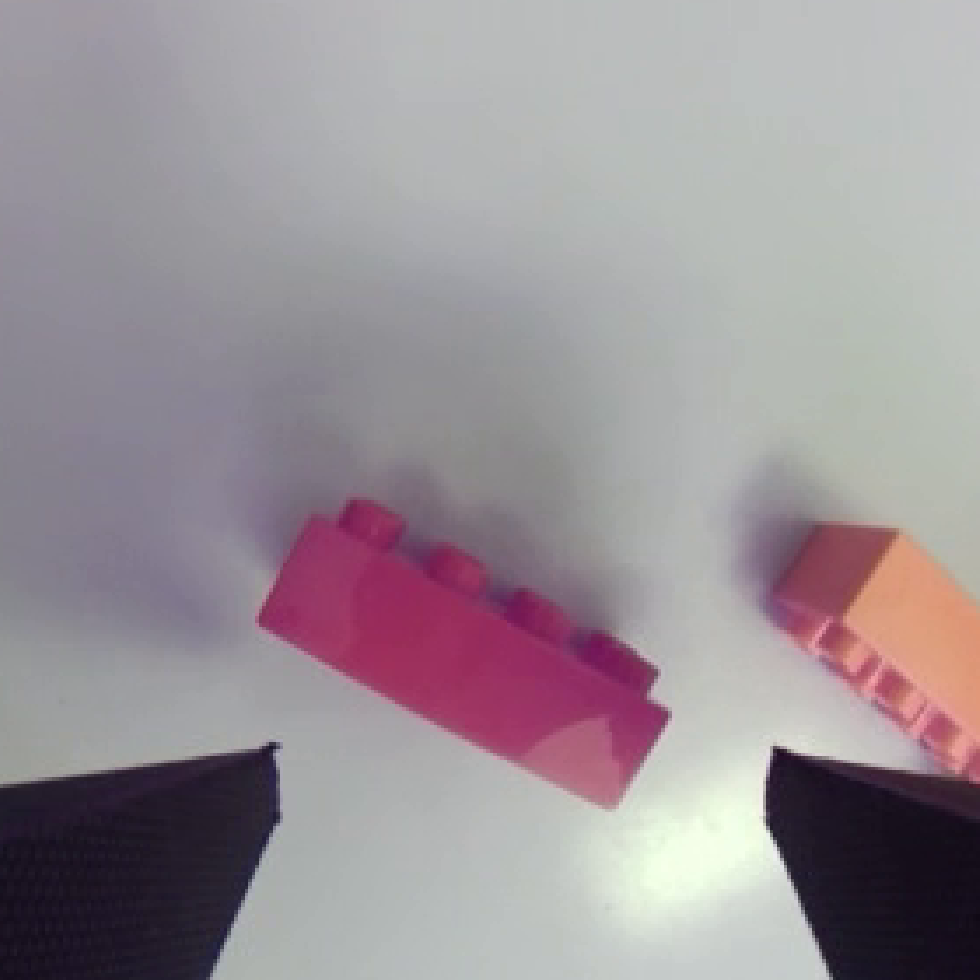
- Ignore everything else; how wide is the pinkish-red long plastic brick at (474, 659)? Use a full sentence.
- The pinkish-red long plastic brick at (474, 659) is roughly 2.0 cm across.
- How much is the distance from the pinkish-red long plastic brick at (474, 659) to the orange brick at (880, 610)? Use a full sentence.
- A straight line from the pinkish-red long plastic brick at (474, 659) to the orange brick at (880, 610) would be 6.6 cm long.
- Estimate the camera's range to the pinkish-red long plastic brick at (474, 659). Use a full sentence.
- The range from the camera to the pinkish-red long plastic brick at (474, 659) is 11.7 cm.
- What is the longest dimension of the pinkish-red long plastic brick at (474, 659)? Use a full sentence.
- The real-world length of the pinkish-red long plastic brick at (474, 659) comes to approximately 6.2 cm.
